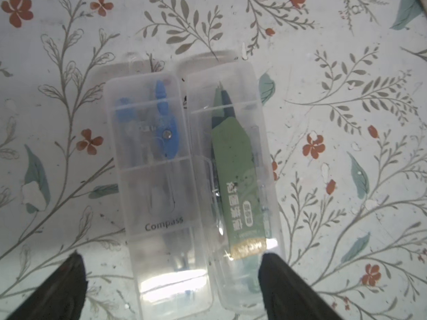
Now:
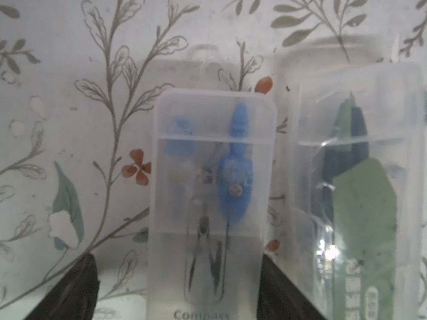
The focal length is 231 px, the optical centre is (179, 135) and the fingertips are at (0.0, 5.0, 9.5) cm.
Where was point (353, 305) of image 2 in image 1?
[236, 215]
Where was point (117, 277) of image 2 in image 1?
[78, 229]
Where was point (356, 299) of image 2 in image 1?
[237, 210]
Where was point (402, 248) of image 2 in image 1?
[260, 172]
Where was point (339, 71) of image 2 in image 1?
[211, 66]
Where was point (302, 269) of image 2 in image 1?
[203, 195]
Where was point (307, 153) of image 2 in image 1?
[198, 118]
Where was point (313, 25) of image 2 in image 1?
[192, 41]
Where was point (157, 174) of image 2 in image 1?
[113, 133]
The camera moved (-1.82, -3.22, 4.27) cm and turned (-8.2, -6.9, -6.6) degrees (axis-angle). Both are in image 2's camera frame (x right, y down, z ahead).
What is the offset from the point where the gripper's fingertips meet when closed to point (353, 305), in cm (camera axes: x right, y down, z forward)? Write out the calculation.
In image 1: (236, 215)
Lens distortion: small
Without the rotation = (236, 215) rotated by (8.2, 6.9, 6.6) degrees = (256, 189)
Disparity in y = 189 - 305 = -116 px
Pixels from centre = 189 - 135 = 54 px
Depth = (focal length * move down - pixels from centre * move ahead) / disparity = (231 * (-3.22) - 54 * 4.27) / (-116) = (-743.82 - 230.58) / (-116) = -974.4 / (-116) = 8.4 cm
Right of the camera: about 6.4 cm
Down from the camera: about 5.8 cm
Offset = (right, down, depth) - fingertips = (6.4, 5.8, 8.4) - (0.0, 5.0, 9.5) = (6.4, 0.8, -1.1) cm
If I closed now, would that point be between the fingertips? no
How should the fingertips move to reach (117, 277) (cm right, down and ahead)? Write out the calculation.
In image 1: (78, 229)
Lens distortion: small
Without the rotation = (78, 229) rotated by (8.2, 6.9, 6.6) degrees = (106, 180)
Disparity in y = 180 - 277 = -97 px
Pixels from centre = 180 - 135 = 45 px
Depth = (focal length * move down - pixels from centre * move ahead) / disparity = (231 * (-3.22) - 45 * 4.27) / (-97) = (-743.82 - 192.15) / (-97) = -935.97 / (-97) = 9.6 cm
Right of the camera: about -2.6 cm
Down from the camera: about 5.6 cm
Offset = (right, down, depth) - fingertips = (-2.6, 5.6, 9.6) - (0.0, 5.0, 9.5) = (-2.6, 0.6, 0.1) cm
If I closed now, would that point be between the fingertips? maybe
